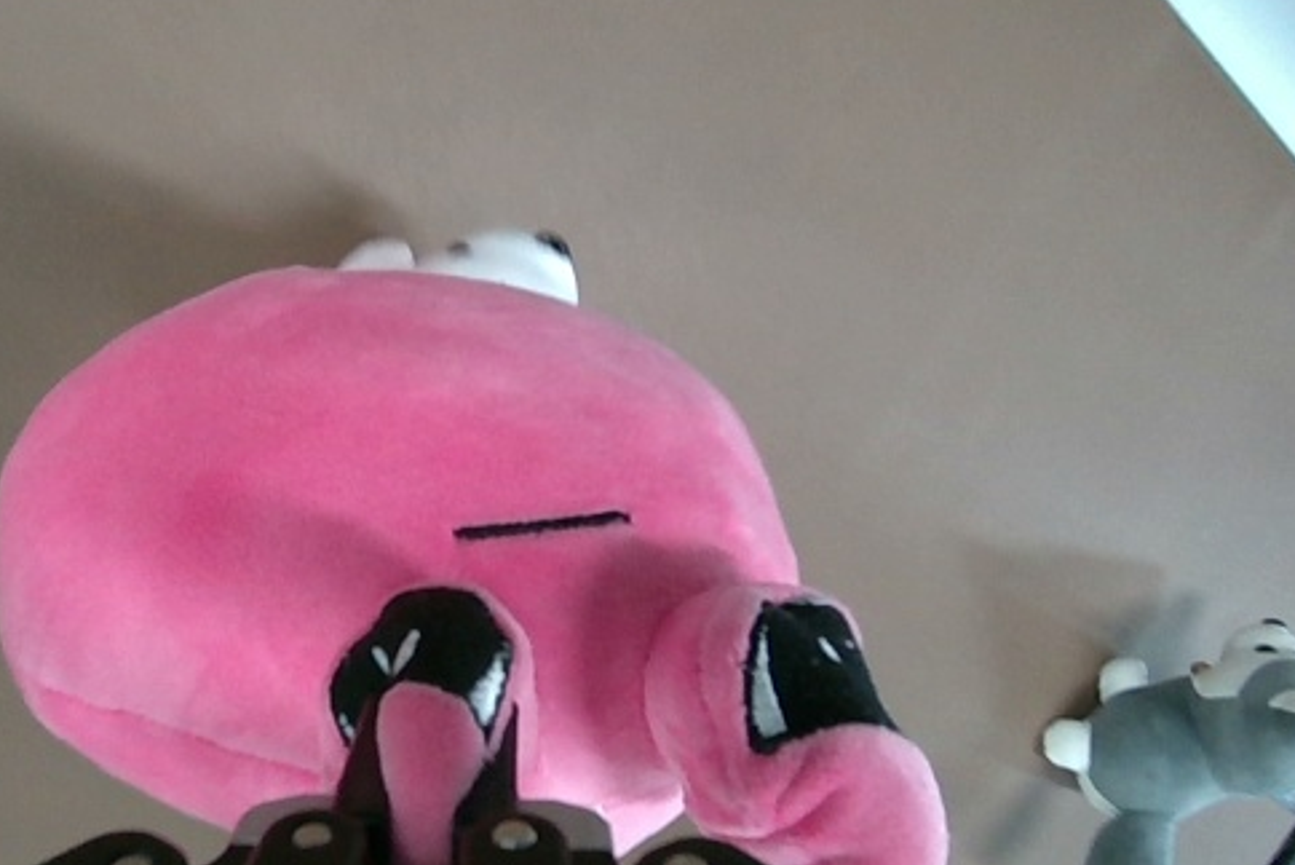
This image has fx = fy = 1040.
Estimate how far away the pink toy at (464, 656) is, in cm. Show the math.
True size ~ 12.6 cm
Endpoints: (186, 810), (769, 488)
Size in pixels = sqrt((769 - 186)**2 + (810 - 488)**2) = 666 px
Depth = focal length * true size / size in pixels = 1040 * 12.6 / 666 = 19.7 cm
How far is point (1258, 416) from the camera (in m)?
0.834
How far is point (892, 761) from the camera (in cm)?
15.4
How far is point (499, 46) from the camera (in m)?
0.528
